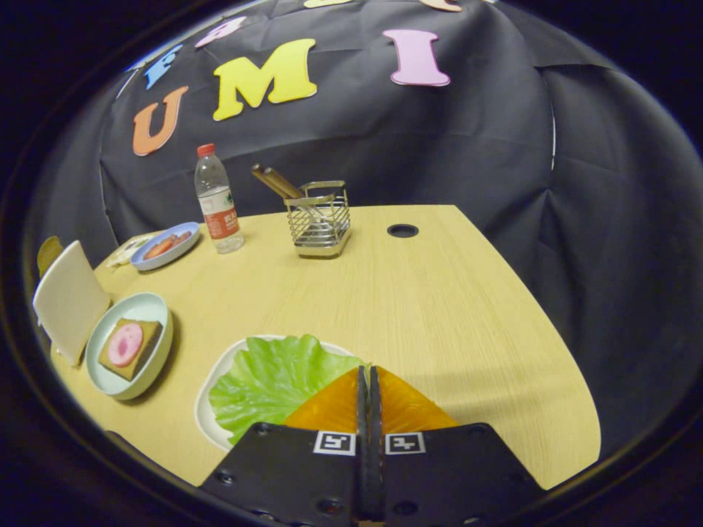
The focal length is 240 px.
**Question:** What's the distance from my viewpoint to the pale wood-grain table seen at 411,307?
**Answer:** It's 24.6 centimetres away.

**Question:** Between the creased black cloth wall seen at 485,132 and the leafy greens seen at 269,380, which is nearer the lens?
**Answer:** The leafy greens is nearer the lens.

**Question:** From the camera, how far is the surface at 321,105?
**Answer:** 51.5 centimetres from the camera.

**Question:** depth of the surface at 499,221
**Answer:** 64.0 centimetres, roughly.

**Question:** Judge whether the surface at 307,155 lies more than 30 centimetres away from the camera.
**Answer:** Yes.

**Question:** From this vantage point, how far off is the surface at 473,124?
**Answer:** I'd estimate 49.8 centimetres.

